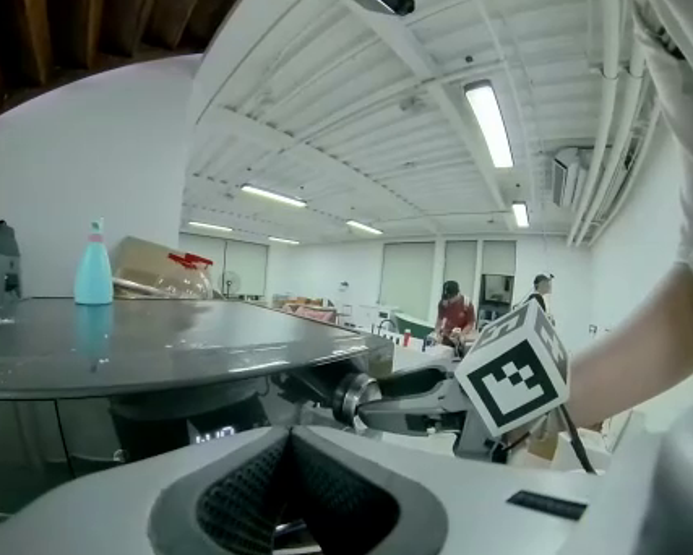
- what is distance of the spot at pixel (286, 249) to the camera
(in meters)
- 5.560 m
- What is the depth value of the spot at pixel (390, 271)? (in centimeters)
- 506.7 cm
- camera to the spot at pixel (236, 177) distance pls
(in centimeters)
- 366.5 cm
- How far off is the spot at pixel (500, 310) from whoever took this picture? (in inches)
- 182.1 in
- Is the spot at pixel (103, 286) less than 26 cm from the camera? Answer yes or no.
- No
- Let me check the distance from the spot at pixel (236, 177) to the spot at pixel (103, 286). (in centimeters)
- 394.1 cm
